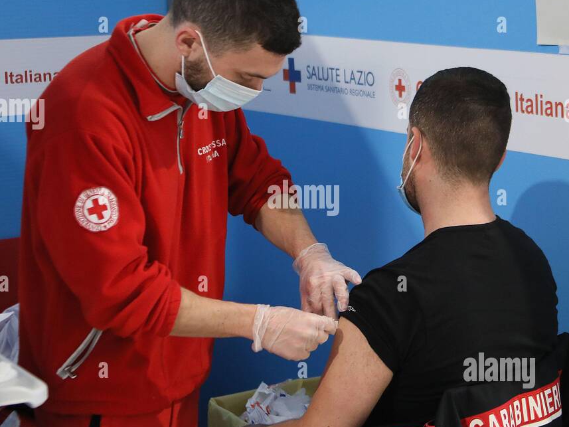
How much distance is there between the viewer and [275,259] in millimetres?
3017

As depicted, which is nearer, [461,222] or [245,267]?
[461,222]

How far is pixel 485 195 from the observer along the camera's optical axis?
1768 mm

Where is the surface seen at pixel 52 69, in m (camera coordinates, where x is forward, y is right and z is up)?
(3.13, -0.77, 0.48)

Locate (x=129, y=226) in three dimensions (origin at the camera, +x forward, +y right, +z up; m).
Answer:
(1.71, -0.28, -0.02)

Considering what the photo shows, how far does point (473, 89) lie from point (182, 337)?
2.59 feet

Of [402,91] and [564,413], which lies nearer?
[564,413]

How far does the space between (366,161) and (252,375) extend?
98 cm

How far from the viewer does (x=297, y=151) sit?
2.89m

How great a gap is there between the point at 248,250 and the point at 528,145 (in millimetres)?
1317

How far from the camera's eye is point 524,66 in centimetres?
202

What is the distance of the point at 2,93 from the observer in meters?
3.05

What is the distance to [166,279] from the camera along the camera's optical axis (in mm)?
1724

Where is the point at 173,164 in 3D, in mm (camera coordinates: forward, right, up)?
(1899, -225, 100)

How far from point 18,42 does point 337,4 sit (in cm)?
111

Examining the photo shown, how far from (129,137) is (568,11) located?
92 cm

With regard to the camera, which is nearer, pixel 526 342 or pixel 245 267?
pixel 526 342

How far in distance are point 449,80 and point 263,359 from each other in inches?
61.7

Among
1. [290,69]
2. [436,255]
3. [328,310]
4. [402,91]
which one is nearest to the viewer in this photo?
[436,255]

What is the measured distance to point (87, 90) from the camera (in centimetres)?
176

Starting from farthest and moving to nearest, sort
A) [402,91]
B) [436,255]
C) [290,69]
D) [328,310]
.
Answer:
[290,69]
[402,91]
[328,310]
[436,255]

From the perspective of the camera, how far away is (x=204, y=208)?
6.57ft

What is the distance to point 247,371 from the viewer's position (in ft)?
10.5
